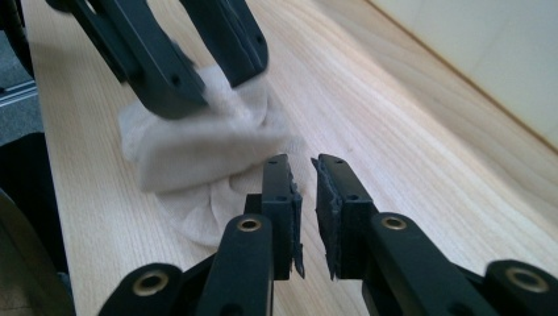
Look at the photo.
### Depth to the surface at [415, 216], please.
approximately 5.9 inches

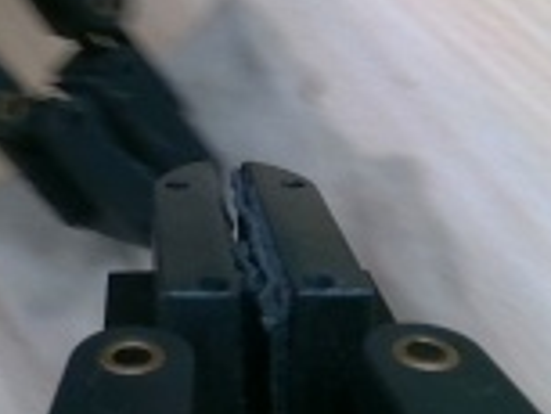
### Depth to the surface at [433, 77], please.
approximately 7.5 inches

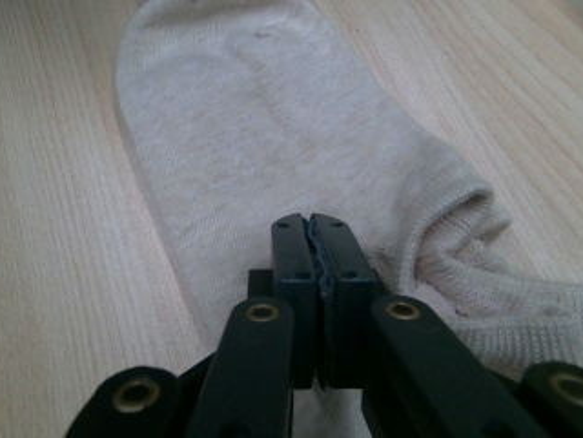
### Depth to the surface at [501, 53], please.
approximately 5.5 inches

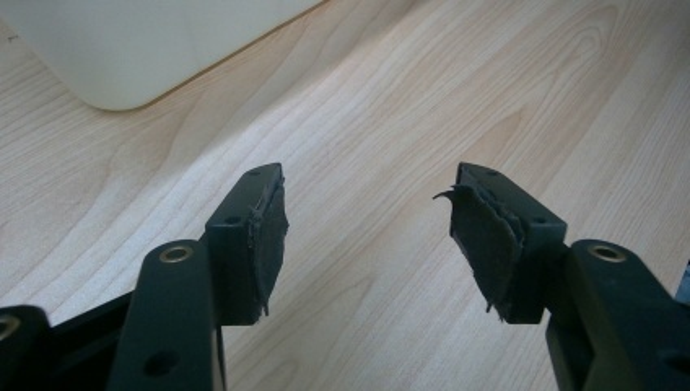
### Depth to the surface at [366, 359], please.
approximately 6.0 inches

